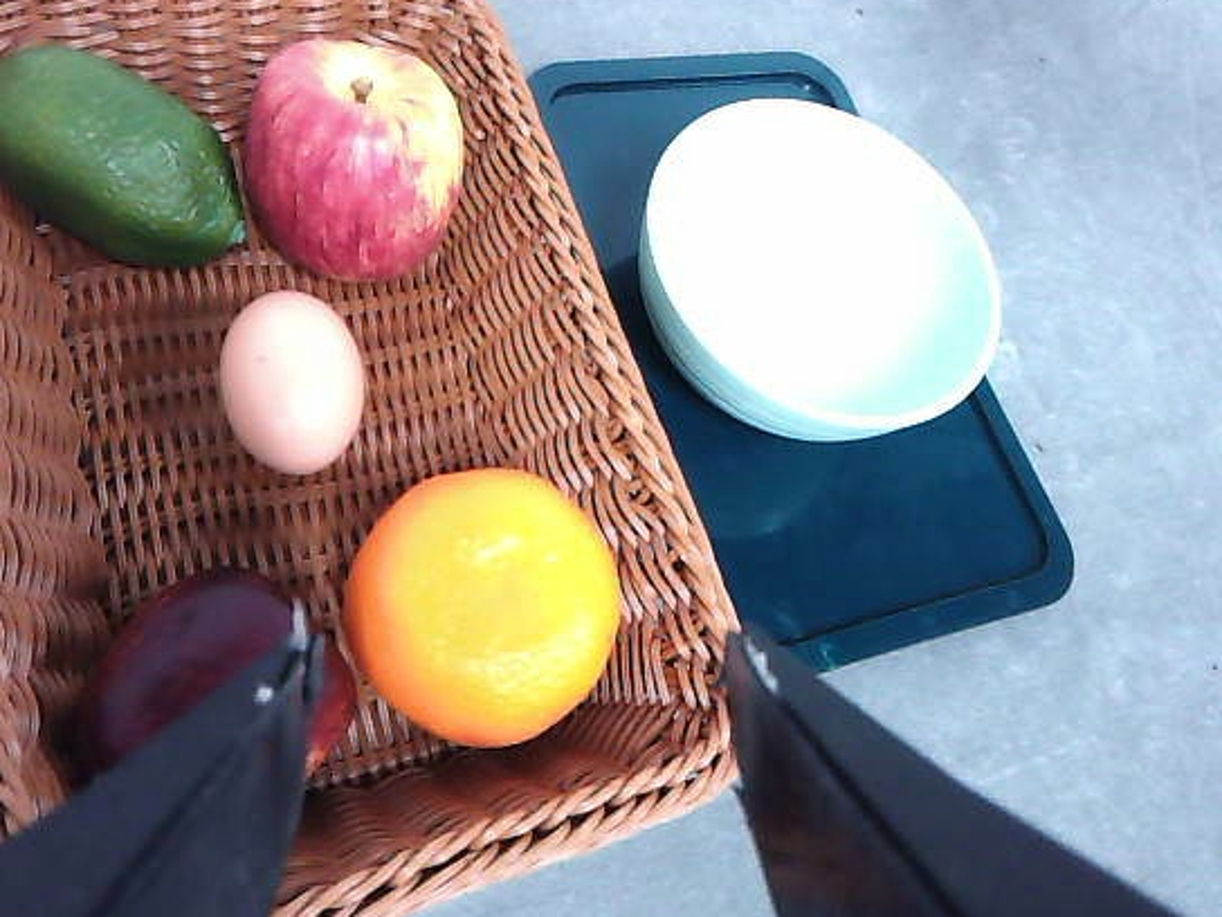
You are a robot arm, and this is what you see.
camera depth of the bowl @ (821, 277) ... 42.7 cm.
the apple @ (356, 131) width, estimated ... 6.7 cm.
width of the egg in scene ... 4.2 cm.
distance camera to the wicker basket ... 31.6 cm.
